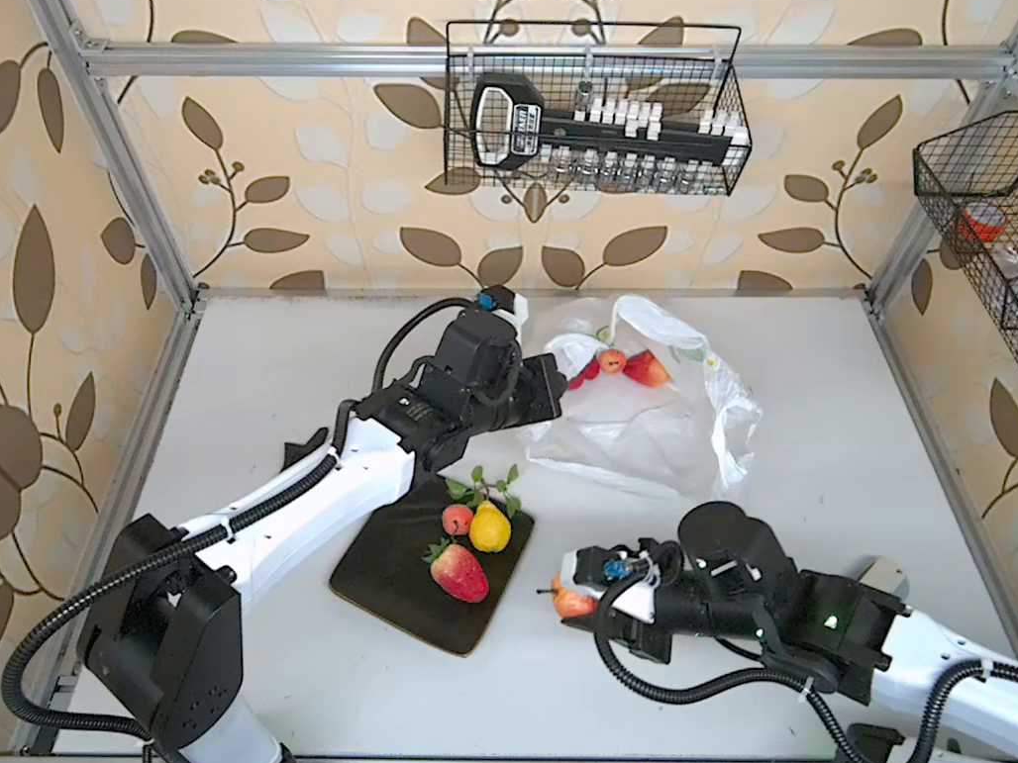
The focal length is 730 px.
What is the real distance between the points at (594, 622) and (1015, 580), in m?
0.662
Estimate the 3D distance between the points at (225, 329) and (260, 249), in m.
0.144
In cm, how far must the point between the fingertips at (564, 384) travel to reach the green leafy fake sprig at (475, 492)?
22.6
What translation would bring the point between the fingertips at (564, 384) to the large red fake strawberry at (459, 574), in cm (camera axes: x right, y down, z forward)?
-12.0, 22.7, 4.3
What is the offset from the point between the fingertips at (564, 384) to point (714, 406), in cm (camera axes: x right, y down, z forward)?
15.3, 2.2, -5.1
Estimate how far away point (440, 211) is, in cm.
113.4
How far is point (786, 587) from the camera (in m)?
0.580
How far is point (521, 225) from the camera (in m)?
1.162
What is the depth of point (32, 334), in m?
0.876
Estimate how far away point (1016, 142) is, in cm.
95.4
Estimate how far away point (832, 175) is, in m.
1.089
